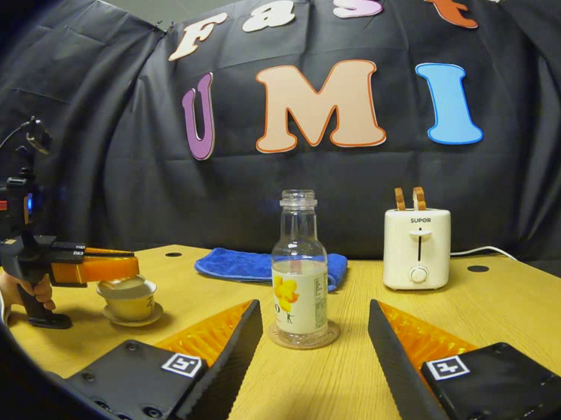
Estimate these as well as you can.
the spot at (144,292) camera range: 27.4 centimeters
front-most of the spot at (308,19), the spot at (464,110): The spot at (464,110)
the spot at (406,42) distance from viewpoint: 48.9 centimeters
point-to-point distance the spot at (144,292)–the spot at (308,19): 99.1 centimeters
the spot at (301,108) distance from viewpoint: 64.0 centimeters
